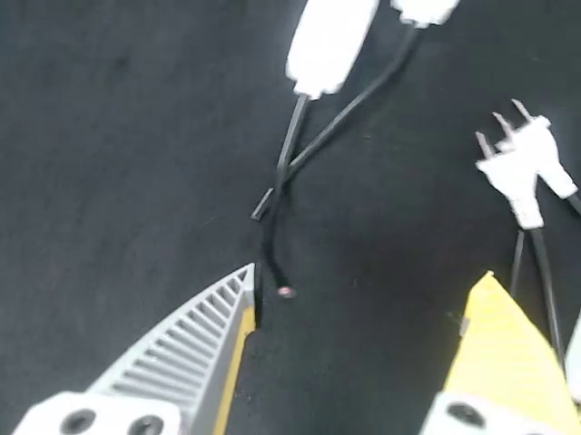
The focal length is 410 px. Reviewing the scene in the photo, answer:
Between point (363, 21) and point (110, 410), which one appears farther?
point (363, 21)

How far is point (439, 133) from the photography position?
21.4 cm

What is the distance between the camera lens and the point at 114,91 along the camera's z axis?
213 millimetres

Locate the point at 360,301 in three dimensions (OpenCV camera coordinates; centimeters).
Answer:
(4.0, 4.4, 20.5)

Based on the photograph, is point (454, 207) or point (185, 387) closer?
point (185, 387)

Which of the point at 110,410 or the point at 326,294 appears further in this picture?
the point at 326,294

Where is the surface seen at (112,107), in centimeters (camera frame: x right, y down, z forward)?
(-8.6, -5.4, 21.2)

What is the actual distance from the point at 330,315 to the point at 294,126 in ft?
0.319

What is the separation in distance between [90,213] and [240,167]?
0.255 feet

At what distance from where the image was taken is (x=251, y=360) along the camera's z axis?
201mm

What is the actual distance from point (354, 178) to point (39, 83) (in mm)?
168

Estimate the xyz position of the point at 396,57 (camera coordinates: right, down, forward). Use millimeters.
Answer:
(61, -81, 217)

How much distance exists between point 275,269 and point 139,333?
0.073 meters

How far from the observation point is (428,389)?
20.2 cm

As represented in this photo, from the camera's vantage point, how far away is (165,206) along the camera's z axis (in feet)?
0.681

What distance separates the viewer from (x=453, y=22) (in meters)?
0.220

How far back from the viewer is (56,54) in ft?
0.701

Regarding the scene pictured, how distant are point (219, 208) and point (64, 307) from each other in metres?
0.089

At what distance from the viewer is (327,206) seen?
20.9cm

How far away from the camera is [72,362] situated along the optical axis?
19.9cm

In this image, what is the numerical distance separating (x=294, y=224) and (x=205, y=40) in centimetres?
10.7
